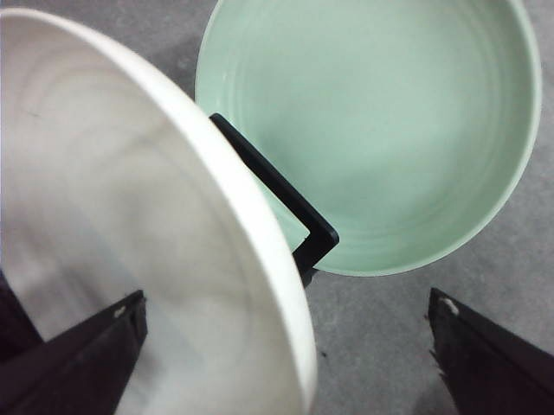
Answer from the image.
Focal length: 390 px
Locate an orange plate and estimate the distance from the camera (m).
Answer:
There isn't an orange plate in this view.
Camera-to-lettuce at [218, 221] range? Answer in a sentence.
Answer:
I'd need a view that shows the lettuce, and this one doesn't.
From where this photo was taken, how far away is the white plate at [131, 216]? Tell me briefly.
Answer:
Looks like 0.164 m.
